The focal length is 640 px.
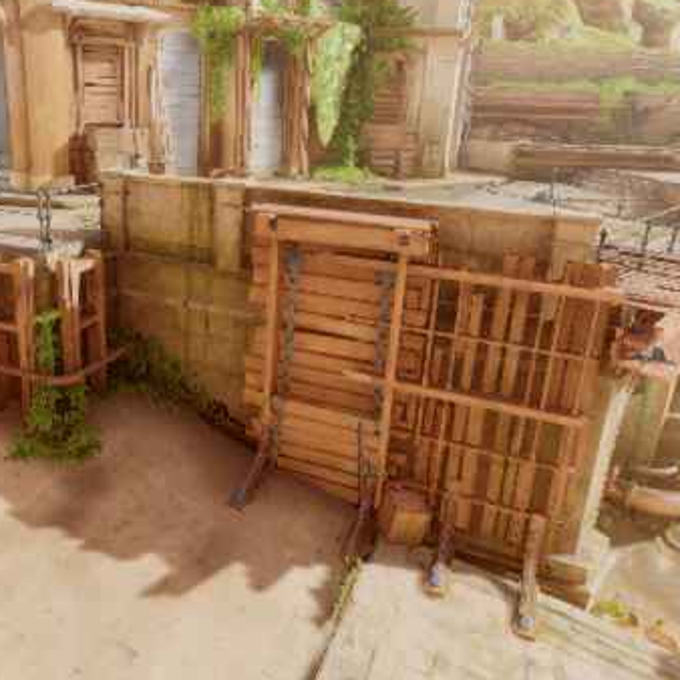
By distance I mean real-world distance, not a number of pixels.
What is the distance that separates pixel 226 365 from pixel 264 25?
10112mm

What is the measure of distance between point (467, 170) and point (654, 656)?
1788 cm

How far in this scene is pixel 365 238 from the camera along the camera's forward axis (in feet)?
30.9

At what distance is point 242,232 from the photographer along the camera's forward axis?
10.6 m

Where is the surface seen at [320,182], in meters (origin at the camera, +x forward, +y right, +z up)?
(19.04, -0.66, 4.74)

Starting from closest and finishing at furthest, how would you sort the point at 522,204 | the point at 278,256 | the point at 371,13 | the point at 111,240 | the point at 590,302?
1. the point at 590,302
2. the point at 278,256
3. the point at 111,240
4. the point at 522,204
5. the point at 371,13

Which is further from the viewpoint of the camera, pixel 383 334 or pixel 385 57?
pixel 385 57

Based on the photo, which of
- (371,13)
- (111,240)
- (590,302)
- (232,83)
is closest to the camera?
(590,302)

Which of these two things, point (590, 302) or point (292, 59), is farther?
point (292, 59)

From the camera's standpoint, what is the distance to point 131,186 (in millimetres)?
11007

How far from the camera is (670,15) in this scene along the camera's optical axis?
3400cm

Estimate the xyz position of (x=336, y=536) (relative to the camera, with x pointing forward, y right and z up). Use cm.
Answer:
(1036, -12, -302)

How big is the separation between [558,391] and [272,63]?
13132mm

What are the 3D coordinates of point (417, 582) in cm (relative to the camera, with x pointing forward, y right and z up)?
(996, 104, -351)

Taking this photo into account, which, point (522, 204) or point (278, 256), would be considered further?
point (522, 204)

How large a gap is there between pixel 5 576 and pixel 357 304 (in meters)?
6.31

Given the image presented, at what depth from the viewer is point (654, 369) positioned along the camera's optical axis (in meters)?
9.22

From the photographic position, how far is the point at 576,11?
108 ft

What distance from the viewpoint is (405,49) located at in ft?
66.0

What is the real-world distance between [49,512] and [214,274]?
4.62 m

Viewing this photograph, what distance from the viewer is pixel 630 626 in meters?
10.9

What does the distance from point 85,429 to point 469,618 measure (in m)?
6.62

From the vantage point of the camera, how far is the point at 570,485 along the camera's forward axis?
10322mm
